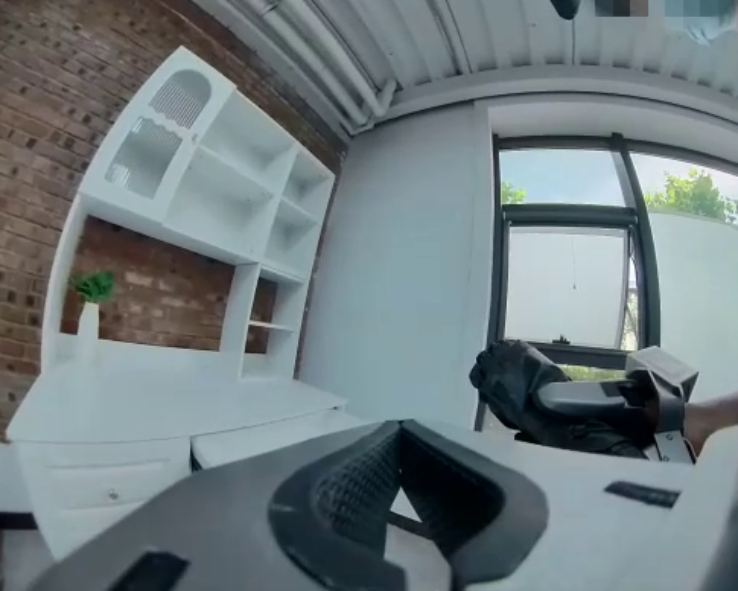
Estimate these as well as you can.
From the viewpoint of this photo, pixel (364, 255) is 147 centimetres away.
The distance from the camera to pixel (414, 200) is 137 centimetres.
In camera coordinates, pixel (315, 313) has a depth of 159 centimetres.
